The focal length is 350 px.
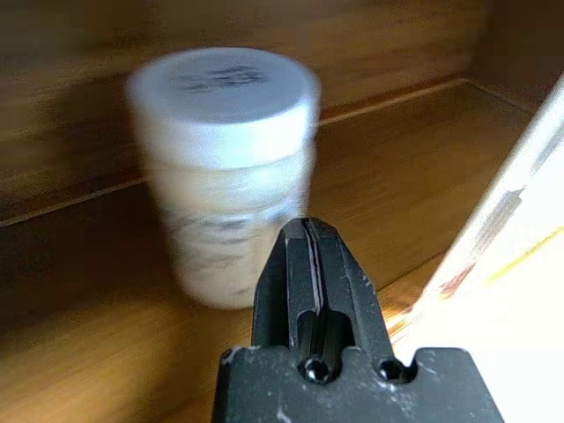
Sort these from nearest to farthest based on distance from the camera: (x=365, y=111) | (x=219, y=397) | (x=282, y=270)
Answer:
(x=219, y=397)
(x=282, y=270)
(x=365, y=111)

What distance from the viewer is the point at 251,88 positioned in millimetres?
114

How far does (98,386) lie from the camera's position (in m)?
0.140

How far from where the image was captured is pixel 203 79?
0.117m

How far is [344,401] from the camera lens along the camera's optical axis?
54mm

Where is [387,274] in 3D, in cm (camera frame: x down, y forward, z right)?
(3.2, 18.3, 5.5)

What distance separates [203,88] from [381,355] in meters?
0.094

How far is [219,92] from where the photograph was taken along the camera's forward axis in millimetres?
111

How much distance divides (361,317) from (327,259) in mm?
17

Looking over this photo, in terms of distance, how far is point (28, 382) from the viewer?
0.461 feet

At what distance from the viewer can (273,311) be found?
0.238ft

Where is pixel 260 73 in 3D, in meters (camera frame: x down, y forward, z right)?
(-0.050, 0.122, -0.008)

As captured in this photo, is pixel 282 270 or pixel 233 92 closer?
pixel 282 270

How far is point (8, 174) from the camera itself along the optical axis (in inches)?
7.39

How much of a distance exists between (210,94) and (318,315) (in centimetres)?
7.7

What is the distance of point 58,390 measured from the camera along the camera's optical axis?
0.455 ft

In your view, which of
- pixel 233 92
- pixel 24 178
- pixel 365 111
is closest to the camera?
pixel 233 92

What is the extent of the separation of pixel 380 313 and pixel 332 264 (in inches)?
0.60

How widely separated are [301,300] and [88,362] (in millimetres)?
123

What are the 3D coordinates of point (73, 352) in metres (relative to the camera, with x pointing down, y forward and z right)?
(0.060, 0.150, -0.091)

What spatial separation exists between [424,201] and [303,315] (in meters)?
0.179

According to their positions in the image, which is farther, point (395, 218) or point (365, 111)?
point (365, 111)

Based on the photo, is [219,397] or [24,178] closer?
[219,397]
